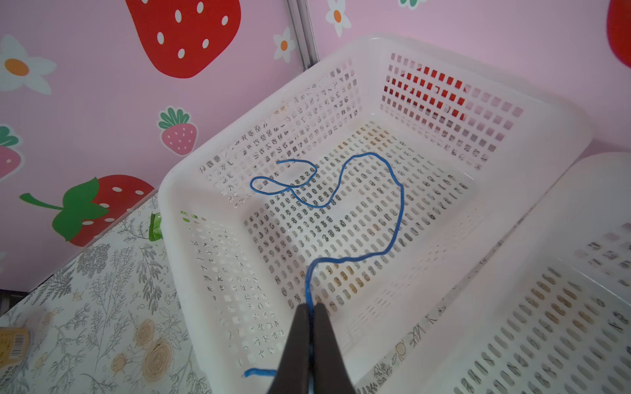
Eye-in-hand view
Locate a white basket and estimate the distance from the camera (cm).
300,83, 28.7 centimeters
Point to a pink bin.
not in view
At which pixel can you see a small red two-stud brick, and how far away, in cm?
not in view
